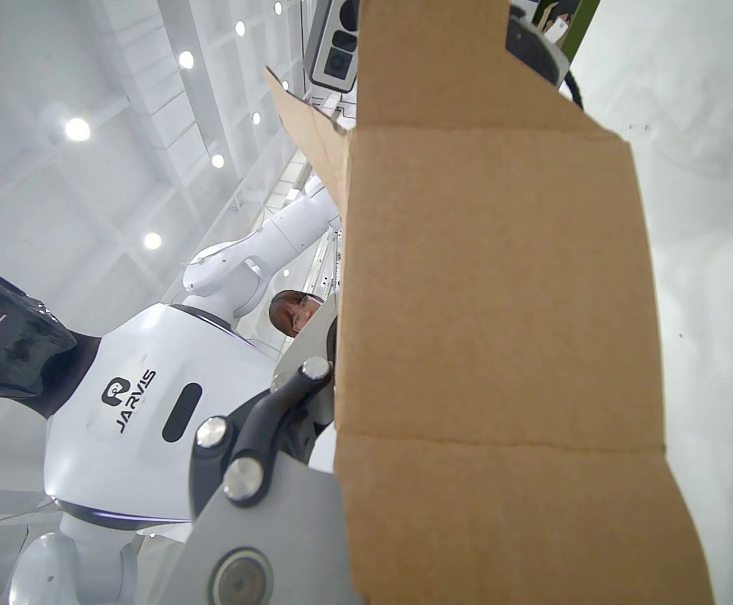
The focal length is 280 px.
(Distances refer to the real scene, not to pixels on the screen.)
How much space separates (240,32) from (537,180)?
5.897m

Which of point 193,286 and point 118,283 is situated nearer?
point 193,286

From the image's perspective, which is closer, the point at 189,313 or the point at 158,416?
the point at 158,416

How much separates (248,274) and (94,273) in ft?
14.076

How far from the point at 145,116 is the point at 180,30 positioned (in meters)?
1.278

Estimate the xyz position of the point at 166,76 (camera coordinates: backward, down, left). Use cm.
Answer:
(-350.1, -282.0, 261.8)

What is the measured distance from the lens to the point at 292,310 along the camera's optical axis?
37.75 inches

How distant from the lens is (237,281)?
48.5 cm

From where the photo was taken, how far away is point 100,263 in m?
3.386

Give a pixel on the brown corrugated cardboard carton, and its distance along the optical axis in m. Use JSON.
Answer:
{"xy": [492, 298], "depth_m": 0.057}

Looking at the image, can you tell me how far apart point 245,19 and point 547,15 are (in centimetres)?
541.0

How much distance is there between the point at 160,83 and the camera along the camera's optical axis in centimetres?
345.2

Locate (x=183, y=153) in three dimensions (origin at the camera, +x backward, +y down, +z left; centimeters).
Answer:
(-404.7, -198.0, 267.6)

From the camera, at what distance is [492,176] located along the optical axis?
0.206ft

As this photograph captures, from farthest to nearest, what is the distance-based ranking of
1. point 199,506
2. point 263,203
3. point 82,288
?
1. point 263,203
2. point 82,288
3. point 199,506

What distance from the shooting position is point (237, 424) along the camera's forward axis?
72mm

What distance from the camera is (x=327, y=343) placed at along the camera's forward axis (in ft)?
0.308

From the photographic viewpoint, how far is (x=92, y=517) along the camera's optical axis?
0.272m
